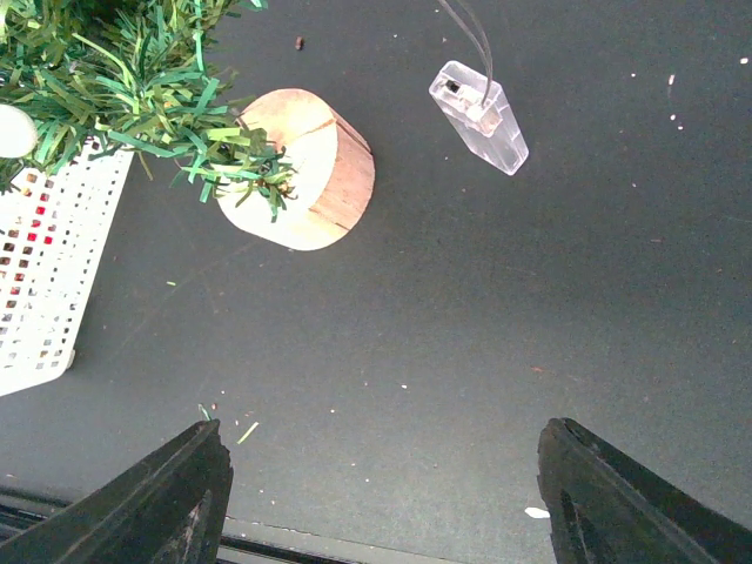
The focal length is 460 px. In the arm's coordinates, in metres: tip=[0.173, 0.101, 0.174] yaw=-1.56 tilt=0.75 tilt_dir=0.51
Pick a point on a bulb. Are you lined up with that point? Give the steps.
Bulb: pixel (17, 126)
Going straight down, the gripper lands at: (512, 400)
Gap right in the image ≈ -0.108 m
Gap up in the image ≈ 0.087 m
Image right, in the arm's axes = (cos(yaw), sin(yaw)) = (cos(-1.56), sin(-1.56)) = (0.011, -1.000)
Image up, in the arm's axes = (-sin(yaw), cos(yaw)) = (1.000, 0.011)
Move = gap right · image right + gap up · image up = -0.108 · (0.011, -1.000) + 0.087 · (1.000, 0.011) = (0.086, 0.109) m
Goal = tip + move = (0.173, 0.101) + (0.086, 0.109) = (0.259, 0.210) m
Length of the move = √(0.086² + 0.109²) = 0.139 m
Lined up (within 0.02 m)? 0.139 ≥ 0.02, so no
